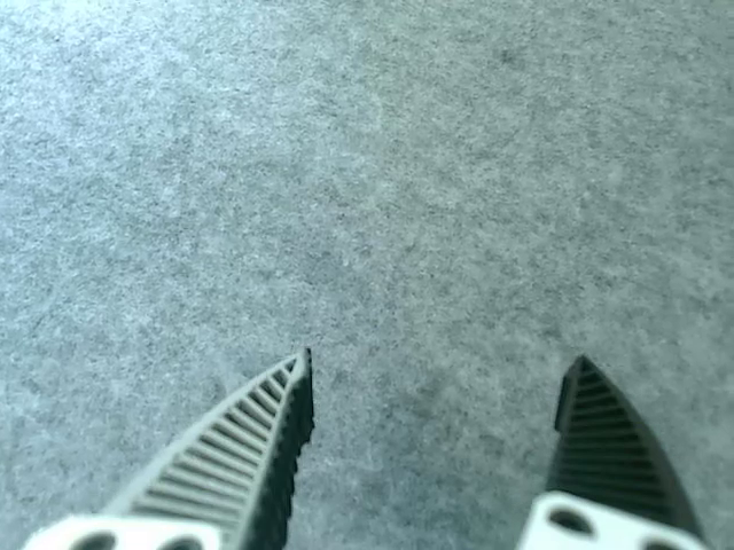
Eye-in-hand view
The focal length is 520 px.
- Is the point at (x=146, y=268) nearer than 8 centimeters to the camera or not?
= No.
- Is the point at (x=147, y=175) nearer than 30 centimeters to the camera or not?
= Yes.
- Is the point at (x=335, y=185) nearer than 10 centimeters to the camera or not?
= No.
